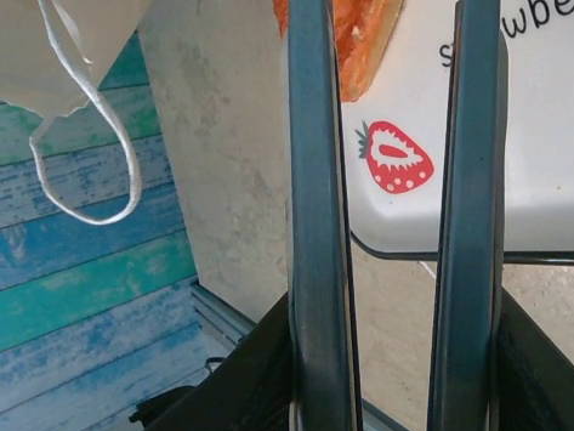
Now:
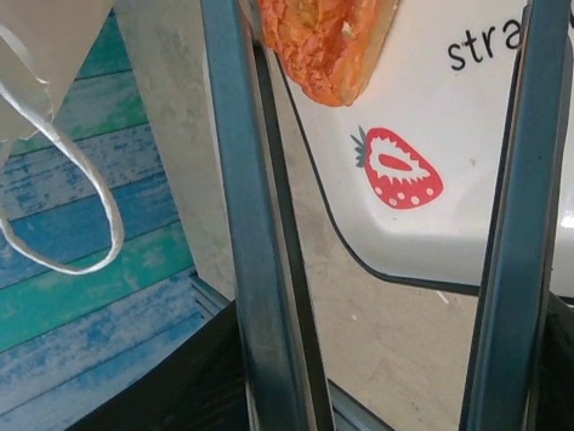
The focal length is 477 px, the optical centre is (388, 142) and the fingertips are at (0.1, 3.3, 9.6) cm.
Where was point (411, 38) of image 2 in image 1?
[410, 41]
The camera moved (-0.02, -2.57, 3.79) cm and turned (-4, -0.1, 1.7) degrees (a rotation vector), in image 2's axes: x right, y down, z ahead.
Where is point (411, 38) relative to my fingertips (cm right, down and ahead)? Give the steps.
Match in image 1: (410, 41)
Lens distortion: small
With the camera's turn undone = (410, 41) rotated by (4, 0.1, -1.7) degrees = (408, 5)
Shift in y = 5 - 38 = -33 px
Pixels from centre = 5 - 142 = -137 px
Depth = (focal length * move down - pixels from centre * move ahead) / shift = (477 * (-2.57) - (-137) * 3.79) / (-33) = (-1225.89 - (-519.23)) / (-33) = -706.66 / (-33) = 21.4 cm
Right of the camera = (x - centre x) * depth / focal length = (411 - 388) * 21.4 / 477 = 1.0 cm
Down from the camera = (y - centre y) * depth / focal length = (38 - 142) * 21.4 / 477 = -4.7 cm
Offset = (right, down, depth) - fingertips = (1.0, -4.7, 21.4) - (0.1, 3.3, 9.6) = (0.9, -8.0, 11.8) cm
Between the fingers? no
